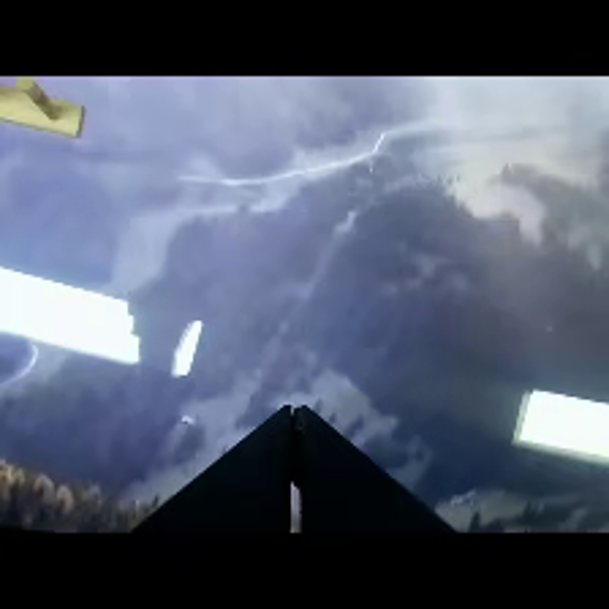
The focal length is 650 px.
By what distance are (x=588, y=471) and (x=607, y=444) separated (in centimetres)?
2.7

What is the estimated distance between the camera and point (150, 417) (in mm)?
462

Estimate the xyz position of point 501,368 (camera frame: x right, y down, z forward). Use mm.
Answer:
(169, 40, 507)

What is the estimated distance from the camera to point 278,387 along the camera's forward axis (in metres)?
0.48

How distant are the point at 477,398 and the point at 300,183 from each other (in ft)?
0.70

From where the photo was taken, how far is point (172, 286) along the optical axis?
0.47 metres

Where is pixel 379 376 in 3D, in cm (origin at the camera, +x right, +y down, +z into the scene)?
(7.1, 4.5, 49.1)

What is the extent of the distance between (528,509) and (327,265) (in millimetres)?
249

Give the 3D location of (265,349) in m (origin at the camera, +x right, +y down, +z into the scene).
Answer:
(-0.014, 0.024, 0.477)

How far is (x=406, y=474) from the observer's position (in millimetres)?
495

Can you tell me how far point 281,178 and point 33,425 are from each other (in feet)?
0.81

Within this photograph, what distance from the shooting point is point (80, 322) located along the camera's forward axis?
0.45 metres

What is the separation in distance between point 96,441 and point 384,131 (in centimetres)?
30.7

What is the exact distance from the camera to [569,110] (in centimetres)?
51.0

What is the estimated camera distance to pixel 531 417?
0.51m

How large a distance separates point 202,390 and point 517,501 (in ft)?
0.85

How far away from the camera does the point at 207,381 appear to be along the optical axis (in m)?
0.47

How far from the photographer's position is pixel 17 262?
17.54 inches
